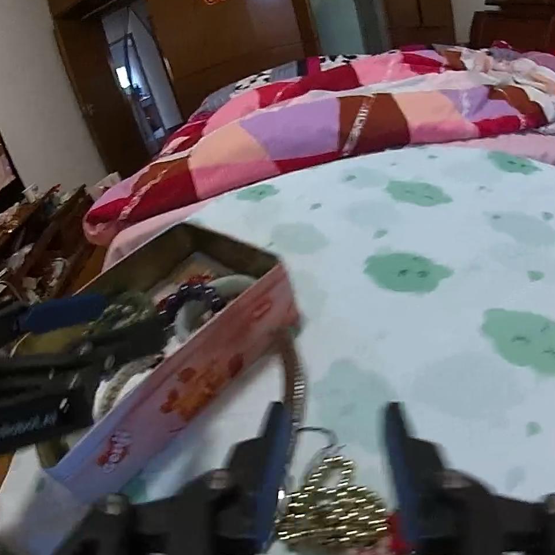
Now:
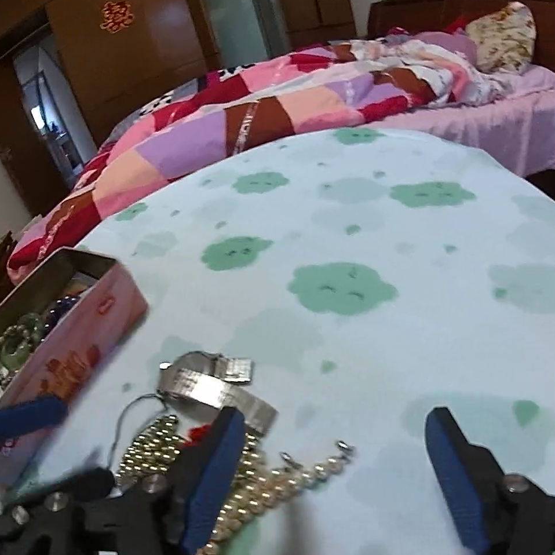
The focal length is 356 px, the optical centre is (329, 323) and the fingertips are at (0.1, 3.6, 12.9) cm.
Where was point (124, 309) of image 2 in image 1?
[278, 317]
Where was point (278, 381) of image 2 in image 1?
[484, 437]
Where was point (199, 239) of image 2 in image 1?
[355, 245]
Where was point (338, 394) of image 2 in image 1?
[544, 459]
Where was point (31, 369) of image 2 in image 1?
[160, 377]
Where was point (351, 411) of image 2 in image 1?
out of view
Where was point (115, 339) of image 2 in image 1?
[262, 349]
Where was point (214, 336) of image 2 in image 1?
[399, 370]
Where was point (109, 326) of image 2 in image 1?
[259, 334]
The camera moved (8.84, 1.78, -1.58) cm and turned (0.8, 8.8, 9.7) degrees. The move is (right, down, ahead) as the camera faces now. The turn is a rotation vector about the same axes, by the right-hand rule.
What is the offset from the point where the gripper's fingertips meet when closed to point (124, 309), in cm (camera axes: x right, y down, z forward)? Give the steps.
In image 1: (278, 317)
Lens distortion: too large to triangulate
Depth by eye ≈ 24.0 cm
Right of the camera ≈ -15.7 cm
Down from the camera ≈ -1.0 cm
Offset = (right, down, depth) - fingertips = (-15.7, -1.0, 24.0) - (0.1, 3.6, 12.9) = (-15.8, -4.6, 11.1) cm
Is that point where the fingertips would close? no
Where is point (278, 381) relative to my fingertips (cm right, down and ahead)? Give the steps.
In image 1: (484, 437)
Lens distortion: too large to triangulate
Depth by eye ≈ 18.6 cm
Right of the camera = (x - centre x) * depth / focal length = (278 - 329) * 18.6 / 356 = -2.7 cm
Down from the camera = (y - centre y) * depth / focal length = (381 - 323) * 18.6 / 356 = 3.0 cm
Offset = (right, down, depth) - fingertips = (-2.7, 3.0, 18.6) - (0.1, 3.6, 12.9) = (-2.8, -0.6, 5.7) cm
Is that point where the fingertips would close? no
